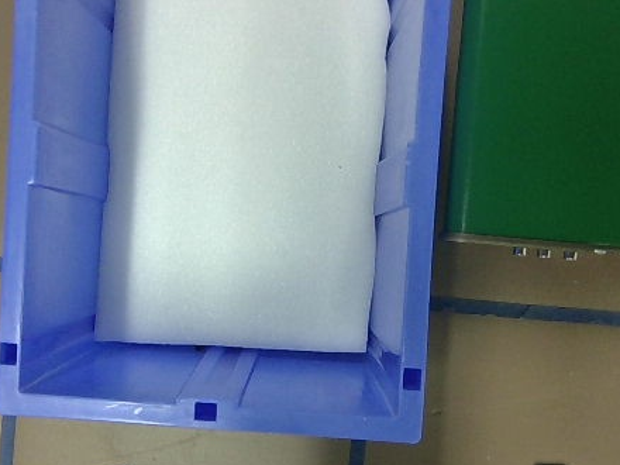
Camera-to-spot at (326, 283) range (meters)?
Answer:
0.405 metres
Compared with the spot at (106, 314), is the spot at (7, 257) farther from the camera? (yes/no)
Answer:
no
Seen from the camera, which is farther off, the spot at (174, 296) or the spot at (399, 320)?
Answer:
the spot at (174, 296)
Could you tell me how far apart the spot at (326, 283) and the spot at (306, 14) really are (meters)?
Answer:
0.166 metres
Taking 0.9 metres as the threshold, is the spot at (306, 14) beyond it from the camera? (yes/no)
Answer:
no
Report the depth value at the spot at (461, 303). [meters]
Answer:
0.437 metres
